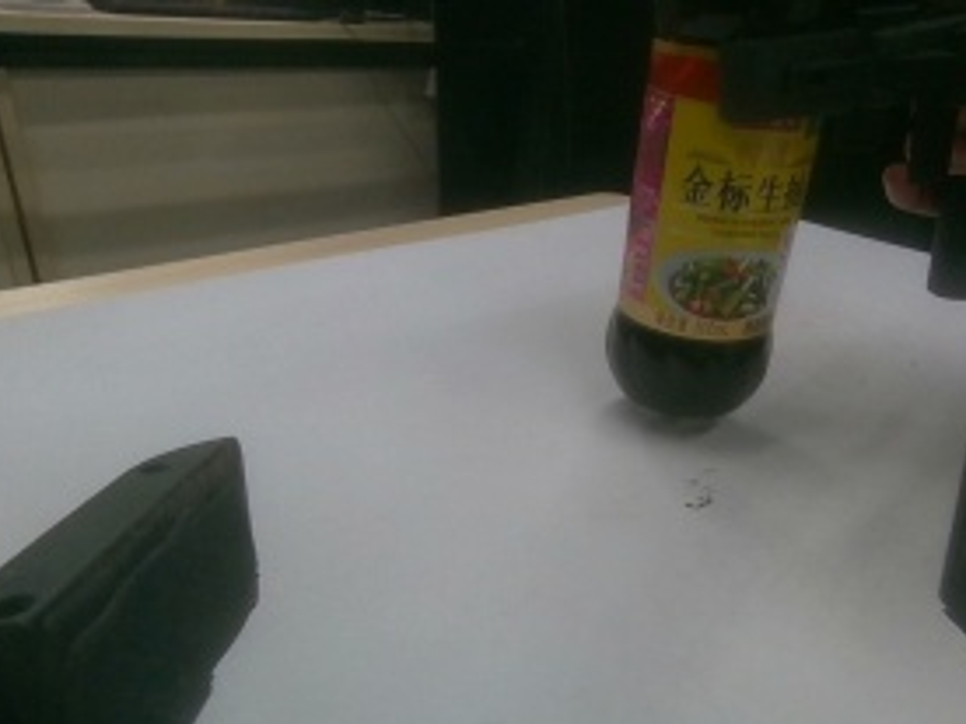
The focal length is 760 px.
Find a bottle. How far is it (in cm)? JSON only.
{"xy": [719, 173], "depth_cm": 25.1}
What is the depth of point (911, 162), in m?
0.259
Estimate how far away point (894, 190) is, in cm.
28.7
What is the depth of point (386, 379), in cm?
34.5
